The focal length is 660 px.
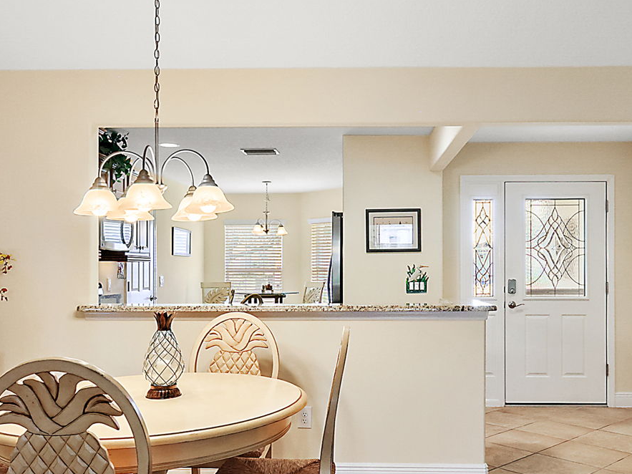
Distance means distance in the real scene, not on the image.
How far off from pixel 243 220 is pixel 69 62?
6.84 m

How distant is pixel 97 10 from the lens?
3200 mm

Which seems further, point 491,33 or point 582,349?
point 582,349

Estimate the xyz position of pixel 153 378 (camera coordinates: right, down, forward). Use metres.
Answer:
(-0.58, 0.52, 2.38)

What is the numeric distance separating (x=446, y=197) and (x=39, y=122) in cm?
330

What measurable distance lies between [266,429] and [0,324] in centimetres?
211

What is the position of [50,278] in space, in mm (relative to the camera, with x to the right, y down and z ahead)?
(-1420, 229, 3581)

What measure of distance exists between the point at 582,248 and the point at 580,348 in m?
0.85

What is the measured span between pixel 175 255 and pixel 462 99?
5.75 metres

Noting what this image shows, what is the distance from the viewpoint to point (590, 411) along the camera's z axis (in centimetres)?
524

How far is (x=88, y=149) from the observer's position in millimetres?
3618

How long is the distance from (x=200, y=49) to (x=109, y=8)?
0.47 metres

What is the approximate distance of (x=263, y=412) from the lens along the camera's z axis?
2.14 metres

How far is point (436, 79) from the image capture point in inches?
140

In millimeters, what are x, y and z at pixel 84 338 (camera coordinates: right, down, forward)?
(-1248, 555, 3581)

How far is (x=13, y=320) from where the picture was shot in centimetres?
358

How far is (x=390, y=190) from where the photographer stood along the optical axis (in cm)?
557

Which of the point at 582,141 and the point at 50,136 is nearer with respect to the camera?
the point at 50,136

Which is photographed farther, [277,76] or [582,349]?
[582,349]

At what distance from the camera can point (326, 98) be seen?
358cm

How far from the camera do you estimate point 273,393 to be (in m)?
2.43
